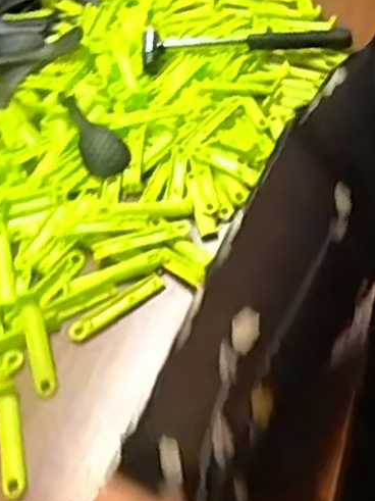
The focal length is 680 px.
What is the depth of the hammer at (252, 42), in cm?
67.5
